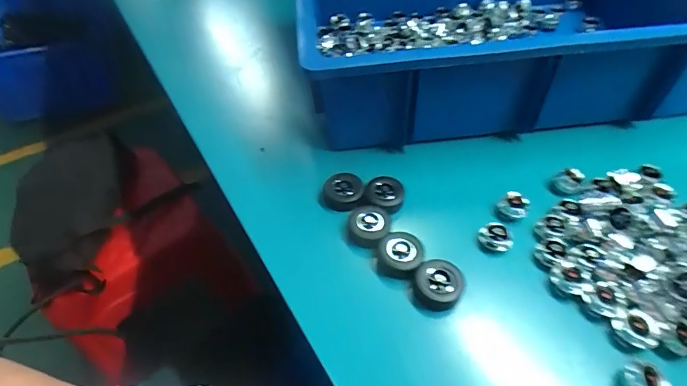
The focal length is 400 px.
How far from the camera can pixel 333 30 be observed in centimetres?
61.3

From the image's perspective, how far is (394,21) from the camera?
62.2 centimetres

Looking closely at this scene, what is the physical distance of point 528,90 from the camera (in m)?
0.406

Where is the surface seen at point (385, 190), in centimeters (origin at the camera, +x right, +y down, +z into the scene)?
(4.0, -0.2, 37.8)

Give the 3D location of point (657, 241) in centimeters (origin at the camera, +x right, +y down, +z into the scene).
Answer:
(25.1, 3.9, 32.2)

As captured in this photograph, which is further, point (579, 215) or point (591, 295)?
point (579, 215)

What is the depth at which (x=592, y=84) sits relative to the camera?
42.5 centimetres

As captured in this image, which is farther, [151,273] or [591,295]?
[151,273]

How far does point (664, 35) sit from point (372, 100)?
27.6 cm

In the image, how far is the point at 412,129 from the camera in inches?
17.68

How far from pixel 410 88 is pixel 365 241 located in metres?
0.152

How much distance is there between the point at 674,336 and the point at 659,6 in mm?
710

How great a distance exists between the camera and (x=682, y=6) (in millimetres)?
718

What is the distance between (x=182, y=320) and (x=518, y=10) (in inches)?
29.83

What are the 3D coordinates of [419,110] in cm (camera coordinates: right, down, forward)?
(7.9, -8.6, 42.1)

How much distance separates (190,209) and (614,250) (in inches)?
24.70

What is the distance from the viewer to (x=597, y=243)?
0.332 m

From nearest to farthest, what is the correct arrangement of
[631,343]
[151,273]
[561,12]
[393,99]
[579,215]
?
[631,343] → [579,215] → [393,99] → [561,12] → [151,273]

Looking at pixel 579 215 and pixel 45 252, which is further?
pixel 45 252

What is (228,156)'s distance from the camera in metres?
1.599

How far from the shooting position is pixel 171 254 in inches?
27.31

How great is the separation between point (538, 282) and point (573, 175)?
12.2 centimetres

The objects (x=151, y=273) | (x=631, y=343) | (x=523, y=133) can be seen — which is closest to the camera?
(x=631, y=343)
